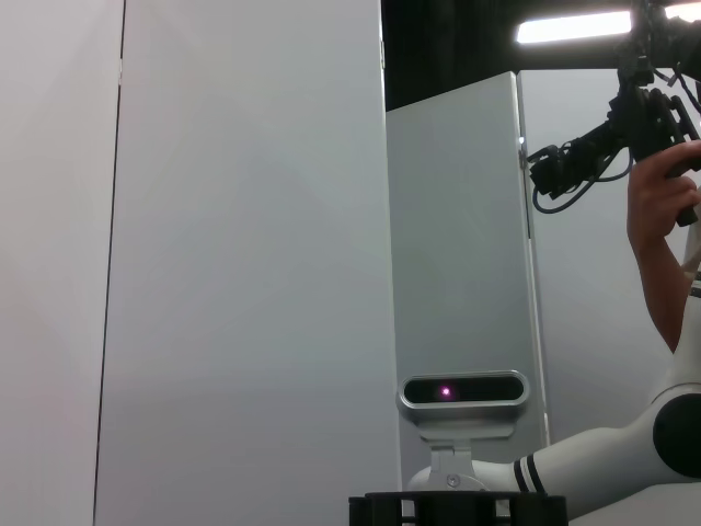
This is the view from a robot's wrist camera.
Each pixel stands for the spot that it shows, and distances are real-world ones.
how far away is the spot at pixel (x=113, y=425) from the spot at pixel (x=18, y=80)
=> The distance is about 15.8 inches.
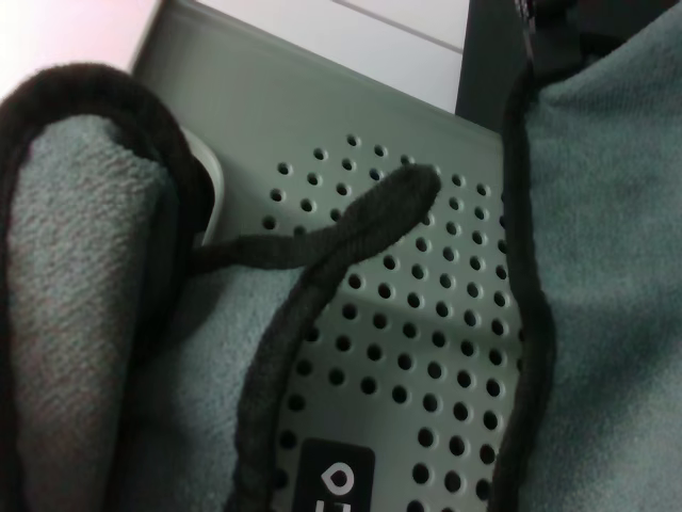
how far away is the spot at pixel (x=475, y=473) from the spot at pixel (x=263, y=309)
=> The distance is about 3.1 inches.
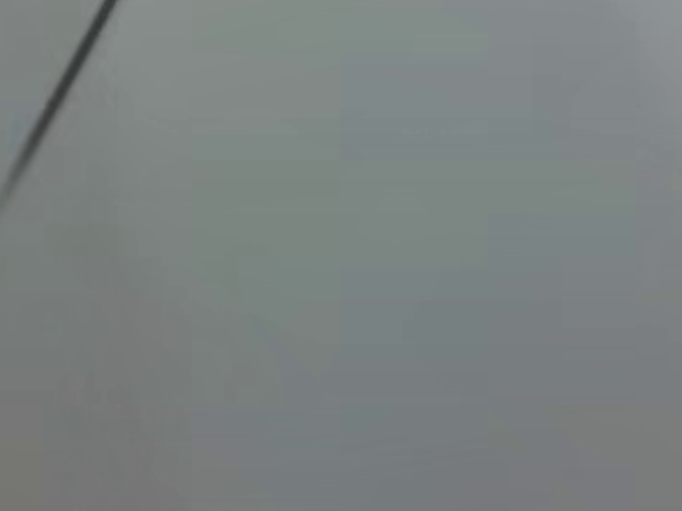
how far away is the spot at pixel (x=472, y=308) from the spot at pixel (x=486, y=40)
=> The distance is about 4.4 inches.
